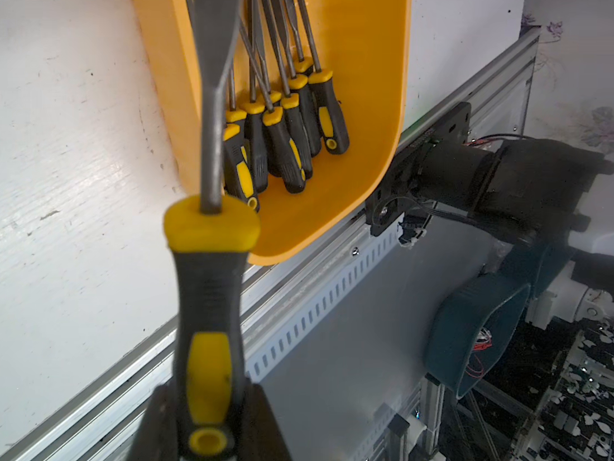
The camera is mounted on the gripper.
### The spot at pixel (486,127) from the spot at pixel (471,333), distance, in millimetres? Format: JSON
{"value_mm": 288}

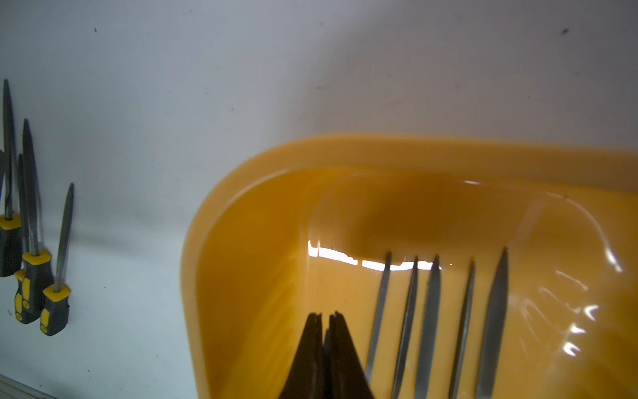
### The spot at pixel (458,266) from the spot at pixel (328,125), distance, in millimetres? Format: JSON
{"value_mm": 88}

